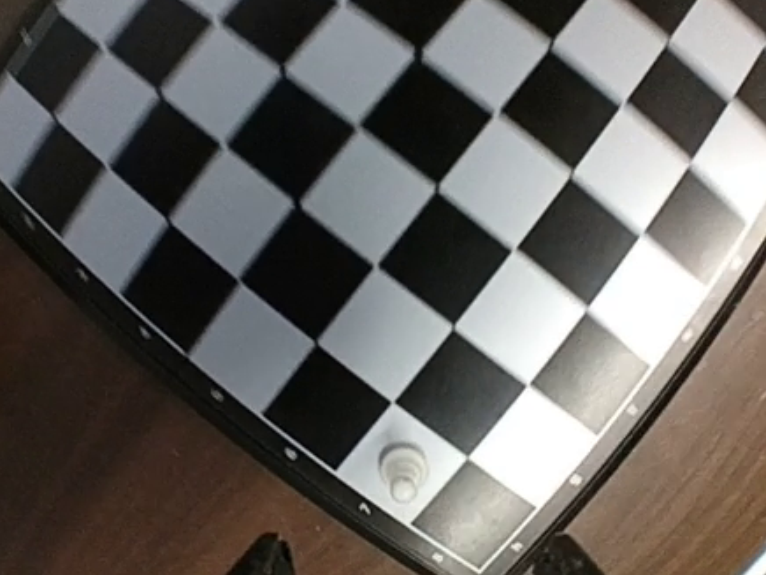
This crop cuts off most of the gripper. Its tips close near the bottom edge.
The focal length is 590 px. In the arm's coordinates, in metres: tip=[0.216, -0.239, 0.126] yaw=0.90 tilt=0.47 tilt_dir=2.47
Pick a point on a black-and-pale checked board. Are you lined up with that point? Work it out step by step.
Black-and-pale checked board: pixel (415, 125)
Going straight down, the gripper lands at: (416, 434)
Error right in the picture: about -0.001 m
Error up in the picture: about 0.099 m
Picture right, in the arm's axes = (cos(yaw), sin(yaw)) = (cos(0.90), sin(0.90)) = (0.622, 0.783)
Picture up, in the arm's axes = (-sin(yaw), cos(yaw)) = (-0.783, 0.622)
Move = error right * picture right + error up * picture up = -0.001 * (0.622, 0.783) + 0.099 * (-0.783, 0.622) = (-0.078, 0.061) m
New position = tip + move = (0.216, -0.239) + (-0.078, 0.061) = (0.138, -0.178) m
Distance to move = sqrt((-0.078)^2 + 0.061^2) = 0.099 m
Lined up (within 0.02 m)? 0.099 >= 0.02, so no
